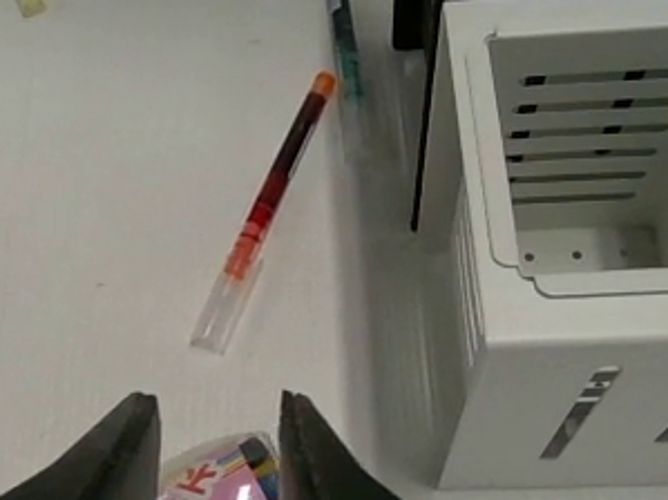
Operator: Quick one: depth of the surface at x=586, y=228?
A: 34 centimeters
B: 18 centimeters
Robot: A
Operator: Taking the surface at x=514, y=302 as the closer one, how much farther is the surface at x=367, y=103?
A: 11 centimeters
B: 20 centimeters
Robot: B
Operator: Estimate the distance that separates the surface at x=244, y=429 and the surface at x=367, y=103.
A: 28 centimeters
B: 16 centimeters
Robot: B
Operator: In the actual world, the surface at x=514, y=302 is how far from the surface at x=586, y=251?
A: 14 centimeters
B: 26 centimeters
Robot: A
